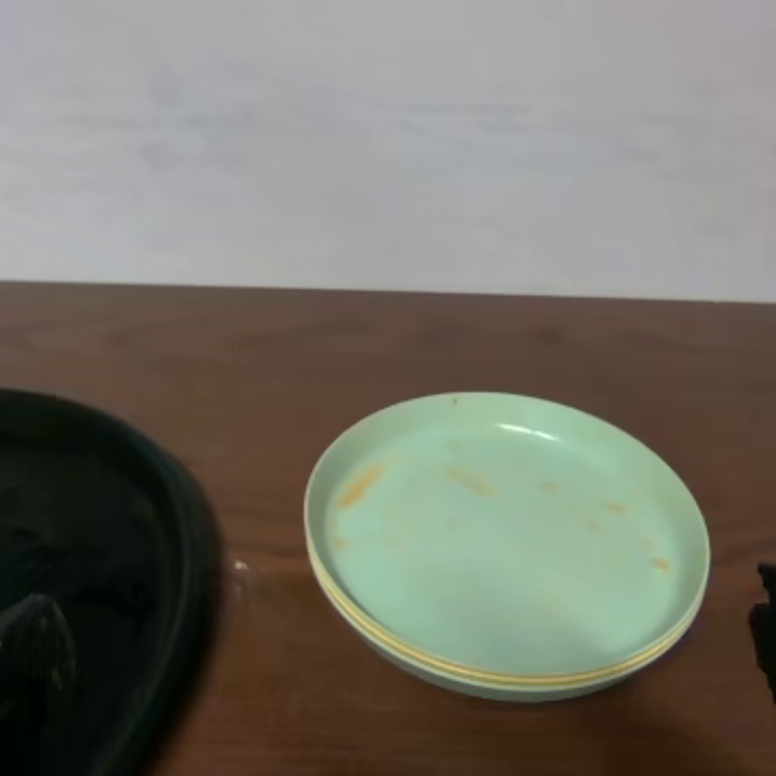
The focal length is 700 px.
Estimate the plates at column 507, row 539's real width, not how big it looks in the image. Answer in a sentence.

Measured across, the plates at column 507, row 539 comes to 18.0 cm.

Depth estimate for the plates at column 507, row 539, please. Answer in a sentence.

The camera's distance to the plates at column 507, row 539 comes out to 33.8 cm.

